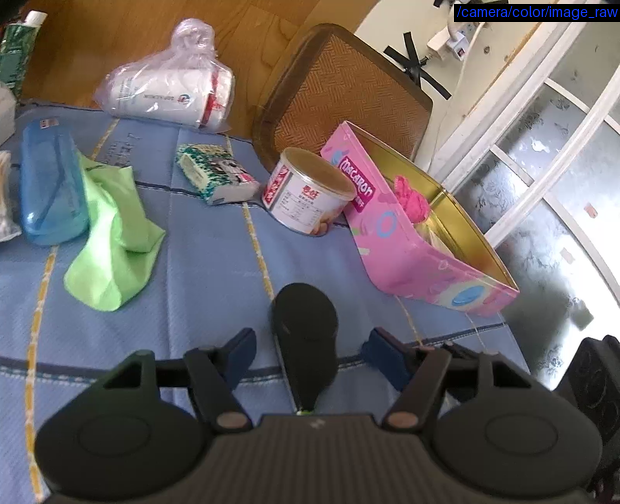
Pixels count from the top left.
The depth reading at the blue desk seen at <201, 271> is 7.0 inches.
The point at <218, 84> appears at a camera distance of 11.0 inches.
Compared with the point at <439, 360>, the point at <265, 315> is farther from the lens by 3.9 inches.
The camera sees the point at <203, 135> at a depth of 12.4 inches.
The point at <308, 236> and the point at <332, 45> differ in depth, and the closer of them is the point at <308, 236>.
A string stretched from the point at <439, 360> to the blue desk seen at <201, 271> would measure 6.0 inches.
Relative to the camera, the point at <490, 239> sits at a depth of 22.5 inches.
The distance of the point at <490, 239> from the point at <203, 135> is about 23.9 inches.
